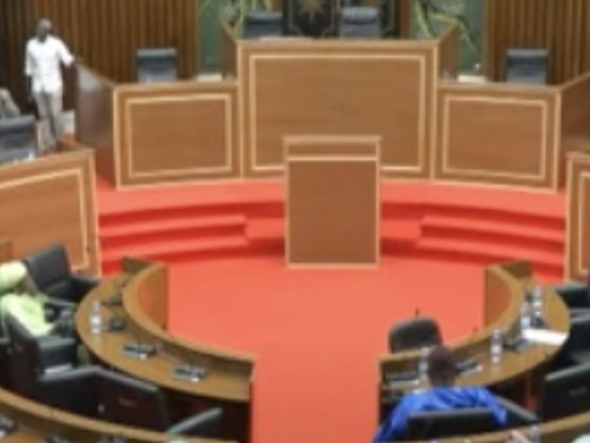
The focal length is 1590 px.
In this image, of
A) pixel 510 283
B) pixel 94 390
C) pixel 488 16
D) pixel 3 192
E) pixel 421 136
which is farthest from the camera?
pixel 488 16

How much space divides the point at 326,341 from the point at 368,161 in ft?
6.75

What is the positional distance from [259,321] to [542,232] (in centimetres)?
285

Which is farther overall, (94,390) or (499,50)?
(499,50)

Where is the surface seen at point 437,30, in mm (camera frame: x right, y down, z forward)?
(1529, -2054, 16985)

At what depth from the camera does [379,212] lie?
41.4 feet

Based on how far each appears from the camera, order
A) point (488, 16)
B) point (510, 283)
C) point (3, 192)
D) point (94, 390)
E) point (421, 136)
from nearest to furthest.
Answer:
point (94, 390)
point (510, 283)
point (3, 192)
point (421, 136)
point (488, 16)

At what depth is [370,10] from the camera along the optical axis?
49.9 ft

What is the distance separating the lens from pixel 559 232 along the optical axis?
12.8 metres

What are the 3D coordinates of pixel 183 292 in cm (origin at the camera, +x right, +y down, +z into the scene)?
(-84, 53, 1196)

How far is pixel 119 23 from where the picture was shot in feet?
54.5

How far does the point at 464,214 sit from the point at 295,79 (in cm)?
194

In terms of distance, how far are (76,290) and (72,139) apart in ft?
16.4

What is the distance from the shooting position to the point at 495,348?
347 inches

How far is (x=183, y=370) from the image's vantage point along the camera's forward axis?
8.59 m

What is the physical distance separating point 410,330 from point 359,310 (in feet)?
8.59

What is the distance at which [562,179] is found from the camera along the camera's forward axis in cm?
1356

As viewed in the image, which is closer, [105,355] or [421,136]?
[105,355]

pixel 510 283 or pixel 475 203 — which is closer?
pixel 510 283

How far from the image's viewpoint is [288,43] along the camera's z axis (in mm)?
13736

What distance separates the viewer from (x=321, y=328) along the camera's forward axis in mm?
11024

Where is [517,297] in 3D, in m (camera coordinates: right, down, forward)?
(1.33, 0.45, 9.53)

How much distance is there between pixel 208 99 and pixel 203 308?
108 inches
